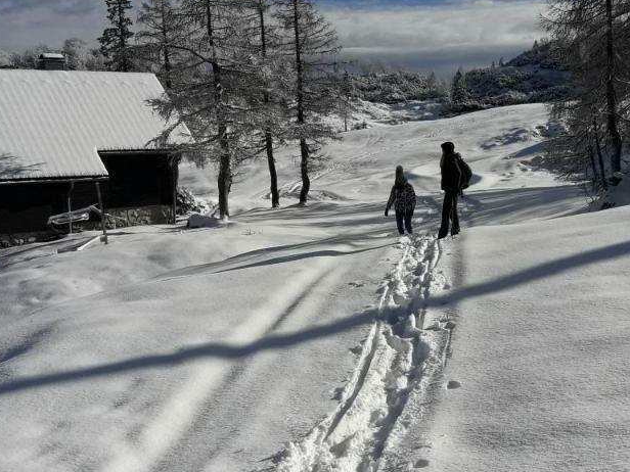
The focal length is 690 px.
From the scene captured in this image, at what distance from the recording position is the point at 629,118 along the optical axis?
25.0m

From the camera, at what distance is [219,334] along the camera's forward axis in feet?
27.4

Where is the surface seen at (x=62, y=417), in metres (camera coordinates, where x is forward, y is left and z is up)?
(6.52, 2.24, -1.64)

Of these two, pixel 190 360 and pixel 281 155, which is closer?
pixel 190 360

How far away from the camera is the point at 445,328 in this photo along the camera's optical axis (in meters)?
7.81

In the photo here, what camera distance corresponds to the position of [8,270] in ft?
61.1

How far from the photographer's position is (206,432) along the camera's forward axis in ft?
20.2

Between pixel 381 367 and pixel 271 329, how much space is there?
2.01m

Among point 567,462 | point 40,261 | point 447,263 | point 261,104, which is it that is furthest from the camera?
point 261,104

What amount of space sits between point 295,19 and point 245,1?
3.70 metres

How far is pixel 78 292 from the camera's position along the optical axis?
1645 cm

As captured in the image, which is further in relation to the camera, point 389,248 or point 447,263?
point 389,248

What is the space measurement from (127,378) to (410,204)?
857 centimetres

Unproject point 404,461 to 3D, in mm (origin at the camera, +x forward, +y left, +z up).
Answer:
(5098, -675, -1681)

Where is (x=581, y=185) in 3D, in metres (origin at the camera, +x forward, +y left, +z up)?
(26.23, -10.52, 2.00)

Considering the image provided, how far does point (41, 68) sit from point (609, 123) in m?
25.1

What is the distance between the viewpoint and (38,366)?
7606 mm

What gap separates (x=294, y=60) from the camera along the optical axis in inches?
1259

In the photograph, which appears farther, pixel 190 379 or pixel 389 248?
pixel 389 248

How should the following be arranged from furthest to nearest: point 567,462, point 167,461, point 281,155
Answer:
point 281,155, point 167,461, point 567,462

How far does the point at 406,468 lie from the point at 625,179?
1863 cm

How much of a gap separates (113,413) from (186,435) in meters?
0.83

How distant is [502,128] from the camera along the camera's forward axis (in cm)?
5824
